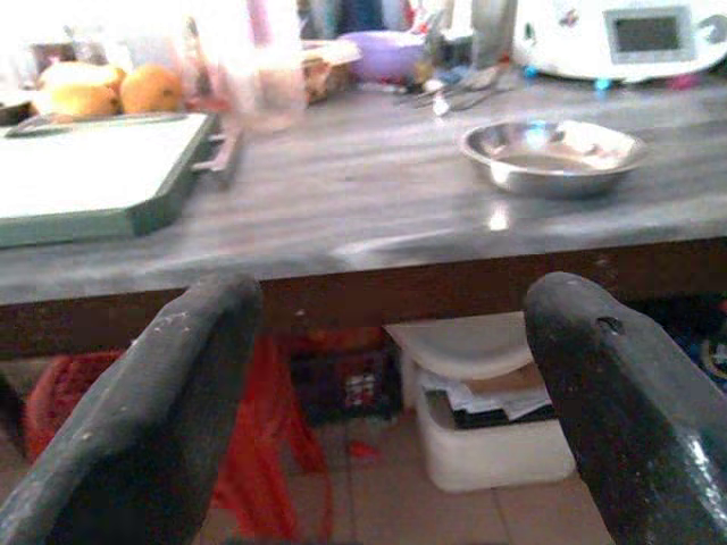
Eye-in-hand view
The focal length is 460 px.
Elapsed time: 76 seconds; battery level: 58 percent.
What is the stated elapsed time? The stated elapsed time is 76 seconds.
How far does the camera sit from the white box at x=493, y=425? Estimated at 80.4 centimetres.
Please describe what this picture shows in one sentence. The picture shows two dark gripper fingers in front of a grey, streaked countertop holding a metal dish, a green-edged board, yellow-orange fruit and assorted household items, with a white container and red objects on the tiled floor below.
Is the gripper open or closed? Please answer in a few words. The gripper is open.
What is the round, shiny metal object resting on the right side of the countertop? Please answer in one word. Bowl
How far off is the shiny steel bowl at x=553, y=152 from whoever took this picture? The shiny steel bowl at x=553, y=152 sits about 42.3 centimetres away.
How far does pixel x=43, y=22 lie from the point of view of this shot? Looks like 75.9 centimetres.
